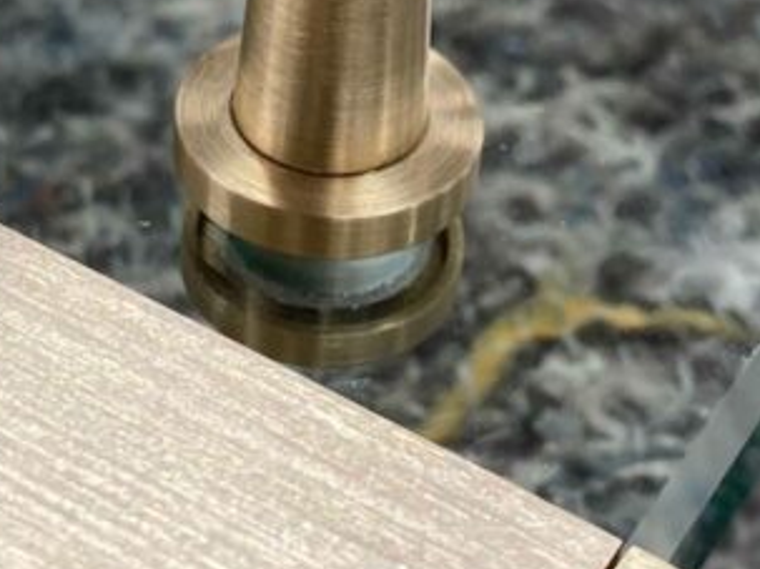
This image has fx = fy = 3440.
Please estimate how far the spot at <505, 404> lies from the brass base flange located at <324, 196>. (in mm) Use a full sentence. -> The real-world distance between the spot at <505, 404> and the brass base flange located at <324, 196> is approximately 16 millimetres.
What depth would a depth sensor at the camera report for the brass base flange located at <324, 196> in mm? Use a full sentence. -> Seen from the camera, the brass base flange located at <324, 196> lies at a depth of 196 millimetres.
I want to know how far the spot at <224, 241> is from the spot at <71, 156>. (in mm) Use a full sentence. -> From the spot at <224, 241> to the spot at <71, 156> it is 15 millimetres.
